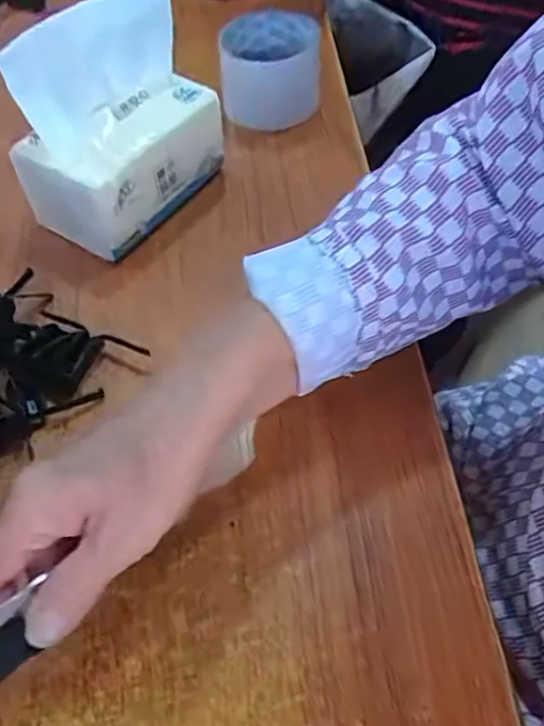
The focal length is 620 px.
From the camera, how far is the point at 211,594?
0.31 m

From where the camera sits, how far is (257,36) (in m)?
0.54

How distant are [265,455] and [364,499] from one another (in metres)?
0.06

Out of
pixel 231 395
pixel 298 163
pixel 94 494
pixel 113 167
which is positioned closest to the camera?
pixel 94 494

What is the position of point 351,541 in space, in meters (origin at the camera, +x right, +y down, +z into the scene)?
(0.042, 0.096, 0.330)

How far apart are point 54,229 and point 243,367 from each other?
10.26 inches

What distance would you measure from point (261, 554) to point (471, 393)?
238 millimetres

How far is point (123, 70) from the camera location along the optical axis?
42.9cm

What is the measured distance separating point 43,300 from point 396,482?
0.26 m

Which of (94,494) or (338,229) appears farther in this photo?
(338,229)

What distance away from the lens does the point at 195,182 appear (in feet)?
1.58

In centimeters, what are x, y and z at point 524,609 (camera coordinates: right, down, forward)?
(13.5, 13.3, 33.4)

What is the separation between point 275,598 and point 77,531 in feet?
0.37

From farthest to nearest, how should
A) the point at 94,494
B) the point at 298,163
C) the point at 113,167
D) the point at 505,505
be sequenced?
1. the point at 298,163
2. the point at 113,167
3. the point at 505,505
4. the point at 94,494

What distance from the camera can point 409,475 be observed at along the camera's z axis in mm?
353

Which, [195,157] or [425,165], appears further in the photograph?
[195,157]

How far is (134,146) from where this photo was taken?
43.3 centimetres

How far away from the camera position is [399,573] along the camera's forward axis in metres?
0.32

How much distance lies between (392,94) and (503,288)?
0.50 metres

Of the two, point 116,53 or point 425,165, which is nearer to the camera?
point 425,165

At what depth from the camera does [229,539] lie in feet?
1.09

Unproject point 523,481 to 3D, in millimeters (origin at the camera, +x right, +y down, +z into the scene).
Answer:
(149, 72, 374)

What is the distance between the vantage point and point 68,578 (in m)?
0.25
